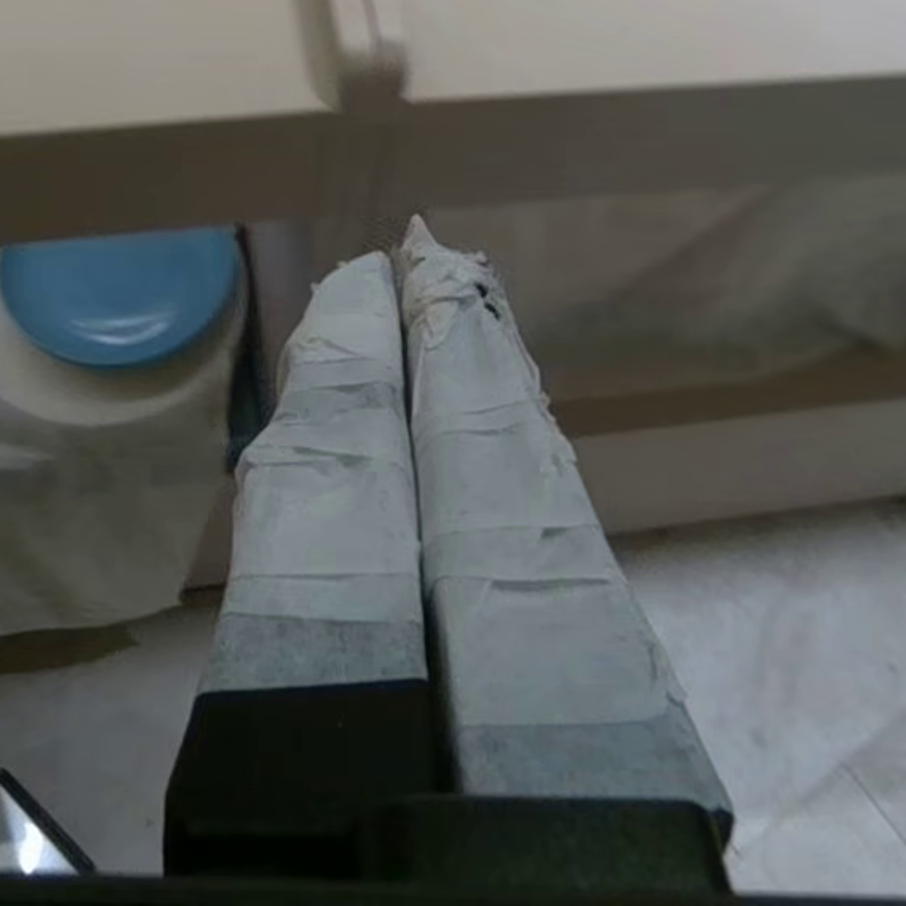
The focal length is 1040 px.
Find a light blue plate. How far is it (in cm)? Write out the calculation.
Pixel: (122, 296)
Edges: (8, 311), (234, 291)
Size in pixels = √((234 - 8)² + (311 - 291)²) = 227 px
Actual size ≈ 18.3 cm
Depth = focal length × actual size / size in pixels = 1040 × 18.3 / 227 = 83.8 cm
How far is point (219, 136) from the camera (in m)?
0.45
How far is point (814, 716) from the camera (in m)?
1.25
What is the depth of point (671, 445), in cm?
98.7
